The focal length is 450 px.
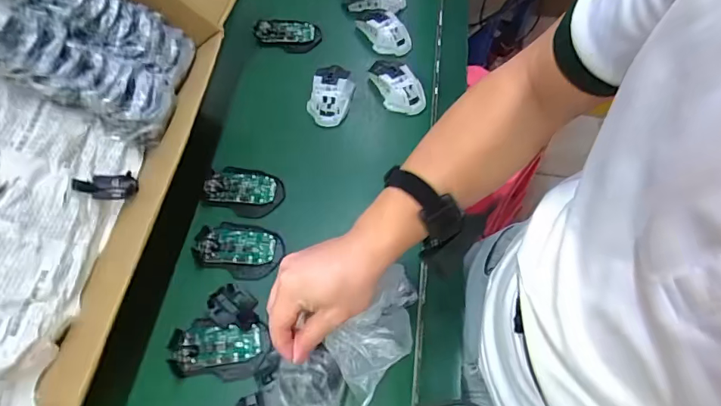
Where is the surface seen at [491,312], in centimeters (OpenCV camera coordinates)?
(13.6, 11.3, 46.7)

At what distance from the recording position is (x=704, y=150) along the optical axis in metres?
0.219

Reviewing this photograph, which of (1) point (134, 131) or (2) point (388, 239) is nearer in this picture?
(2) point (388, 239)

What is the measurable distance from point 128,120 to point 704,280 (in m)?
0.563

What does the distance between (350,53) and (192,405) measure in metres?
0.567

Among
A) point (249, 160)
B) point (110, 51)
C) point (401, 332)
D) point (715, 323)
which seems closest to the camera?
point (715, 323)

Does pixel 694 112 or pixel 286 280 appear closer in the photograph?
pixel 694 112

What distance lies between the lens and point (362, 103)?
2.379 feet

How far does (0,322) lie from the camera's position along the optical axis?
433 mm

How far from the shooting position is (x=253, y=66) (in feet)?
2.490

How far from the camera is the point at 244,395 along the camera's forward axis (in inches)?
20.50

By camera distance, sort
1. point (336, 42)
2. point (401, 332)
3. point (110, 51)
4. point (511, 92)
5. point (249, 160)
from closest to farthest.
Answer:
1. point (511, 92)
2. point (401, 332)
3. point (110, 51)
4. point (249, 160)
5. point (336, 42)

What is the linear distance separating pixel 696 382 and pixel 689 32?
0.577 feet

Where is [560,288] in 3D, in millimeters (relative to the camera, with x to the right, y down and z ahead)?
(145, 62, 326)

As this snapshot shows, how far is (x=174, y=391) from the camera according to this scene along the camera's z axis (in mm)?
537

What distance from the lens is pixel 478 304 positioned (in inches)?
21.83

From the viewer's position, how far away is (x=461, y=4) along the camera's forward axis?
1162 millimetres

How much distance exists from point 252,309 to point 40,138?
0.998 feet

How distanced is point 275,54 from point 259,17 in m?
0.087

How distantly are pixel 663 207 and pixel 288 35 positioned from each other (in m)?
0.678

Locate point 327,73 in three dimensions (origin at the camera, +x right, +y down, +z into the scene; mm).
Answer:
(-53, -206, 719)

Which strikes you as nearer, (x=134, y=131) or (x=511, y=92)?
(x=511, y=92)

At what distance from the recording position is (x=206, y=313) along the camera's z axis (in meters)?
0.562
